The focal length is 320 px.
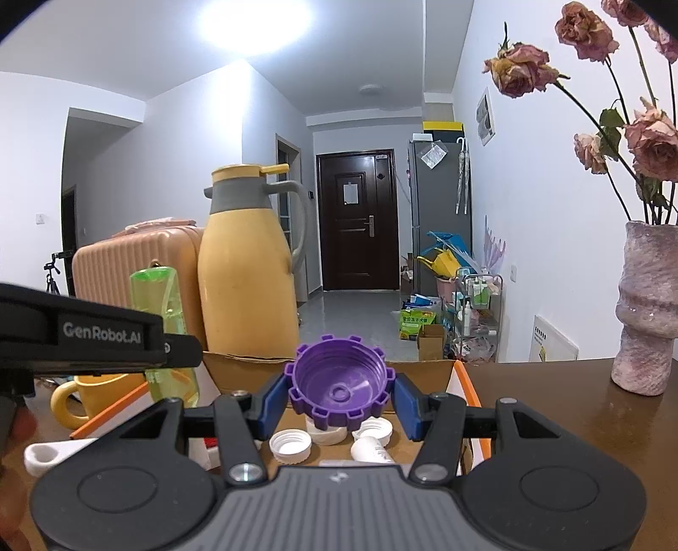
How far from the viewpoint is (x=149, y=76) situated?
206.5 cm

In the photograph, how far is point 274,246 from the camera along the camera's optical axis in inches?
15.98

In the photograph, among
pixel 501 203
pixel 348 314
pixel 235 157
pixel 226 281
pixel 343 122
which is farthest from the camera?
pixel 343 122

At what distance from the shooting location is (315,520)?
0.04m

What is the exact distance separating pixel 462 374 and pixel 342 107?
4.51 meters

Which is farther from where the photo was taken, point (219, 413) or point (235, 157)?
point (235, 157)

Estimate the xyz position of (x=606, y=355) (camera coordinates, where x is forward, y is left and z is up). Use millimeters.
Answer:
(661, -769, -143)

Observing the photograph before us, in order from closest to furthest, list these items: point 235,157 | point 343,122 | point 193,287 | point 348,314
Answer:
point 193,287 < point 235,157 < point 348,314 < point 343,122

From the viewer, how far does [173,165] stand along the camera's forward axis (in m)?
2.60

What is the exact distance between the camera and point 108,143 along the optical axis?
2.75 metres

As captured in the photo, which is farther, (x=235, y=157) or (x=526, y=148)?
(x=235, y=157)

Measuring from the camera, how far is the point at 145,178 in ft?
8.90

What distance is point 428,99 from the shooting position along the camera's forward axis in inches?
116.50

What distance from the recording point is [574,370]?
398 mm

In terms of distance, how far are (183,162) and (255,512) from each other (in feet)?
10.77

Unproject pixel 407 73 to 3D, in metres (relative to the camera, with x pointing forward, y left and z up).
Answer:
(2.738, -0.742, 2.578)

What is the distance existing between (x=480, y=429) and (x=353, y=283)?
183.65 inches

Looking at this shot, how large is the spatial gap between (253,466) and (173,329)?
13.7 cm

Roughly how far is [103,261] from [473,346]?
1973 millimetres

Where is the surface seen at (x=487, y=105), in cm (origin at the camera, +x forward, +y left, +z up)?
(158.6, -95.6, 130.8)

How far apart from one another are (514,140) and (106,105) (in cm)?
359.4

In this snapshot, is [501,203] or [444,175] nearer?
[501,203]

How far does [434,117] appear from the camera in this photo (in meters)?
3.03
